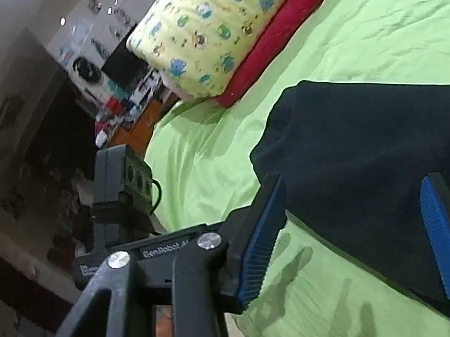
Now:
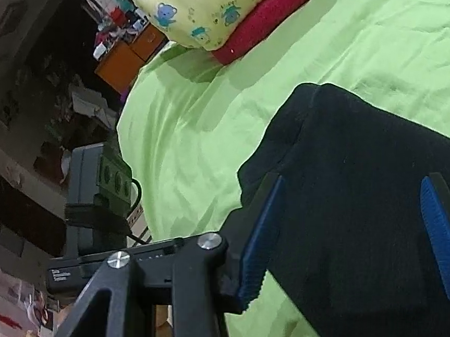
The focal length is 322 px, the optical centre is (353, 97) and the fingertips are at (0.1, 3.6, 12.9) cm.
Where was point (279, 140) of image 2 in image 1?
[277, 125]
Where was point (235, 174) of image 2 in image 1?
[249, 165]
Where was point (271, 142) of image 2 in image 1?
[271, 129]
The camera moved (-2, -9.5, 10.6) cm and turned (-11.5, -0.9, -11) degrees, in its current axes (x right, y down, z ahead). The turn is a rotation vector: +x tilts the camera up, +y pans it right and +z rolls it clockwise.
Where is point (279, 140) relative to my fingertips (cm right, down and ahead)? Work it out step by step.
In image 1: (277, 125)
Lens distortion: small
With the camera's turn undone = (277, 125) rotated by (11.5, 0.9, 11) degrees = (284, 46)
Shift in y = 46 - 140 = -94 px
Pixels from centre = 46 - 97 = -51 px
Depth = (focal length * move down - pixels from centre * move ahead) / shift = (322 * (-9.5) - (-51) * 10.6) / (-94) = (-3059 - (-540.6)) / (-94) = -2518.4 / (-94) = 26.8 cm
Right of the camera ≈ -6.3 cm
Down from the camera ≈ 3.7 cm
Offset = (right, down, depth) - fingertips = (-6.3, 3.7, 26.8) - (0.1, 3.6, 12.9) = (-6.4, 0.1, 13.9) cm
Between the fingers? no
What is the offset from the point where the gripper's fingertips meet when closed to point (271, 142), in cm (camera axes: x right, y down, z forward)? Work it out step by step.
In image 1: (271, 129)
Lens distortion: small
With the camera's turn undone = (271, 129) rotated by (11.5, 0.9, 11) degrees = (278, 49)
Shift in y = 49 - 142 = -93 px
Pixels from centre = 49 - 97 = -48 px
Depth = (focal length * move down - pixels from centre * move ahead) / shift = (322 * (-9.5) - (-48) * 10.6) / (-93) = (-3059 - (-508.8)) / (-93) = -2550.2 / (-93) = 27.4 cm
Right of the camera ≈ -7.2 cm
Down from the camera ≈ 4.0 cm
Offset = (right, down, depth) - fingertips = (-7.2, 4.0, 27.4) - (0.1, 3.6, 12.9) = (-7.3, 0.4, 14.5) cm
Between the fingers? no
